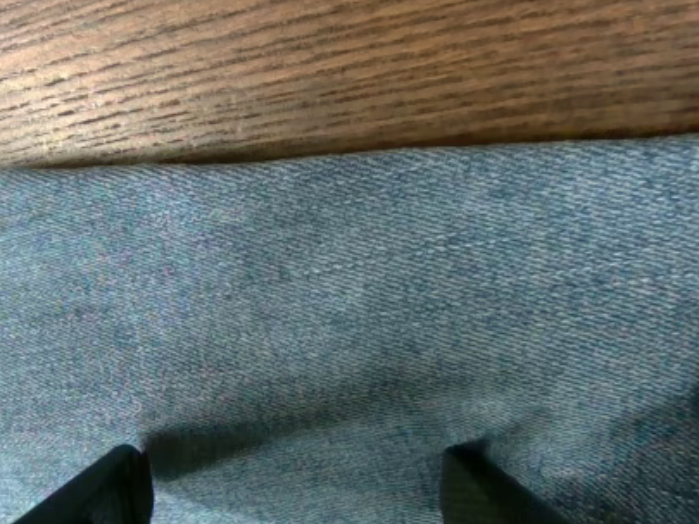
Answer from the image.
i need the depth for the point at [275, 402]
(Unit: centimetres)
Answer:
9.6
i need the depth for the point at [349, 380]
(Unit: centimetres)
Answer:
9.2
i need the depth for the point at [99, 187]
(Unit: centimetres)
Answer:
9.4
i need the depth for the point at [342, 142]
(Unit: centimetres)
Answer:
8.8
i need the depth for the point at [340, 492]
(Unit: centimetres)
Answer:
9.8
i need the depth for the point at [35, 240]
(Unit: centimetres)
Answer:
10.1
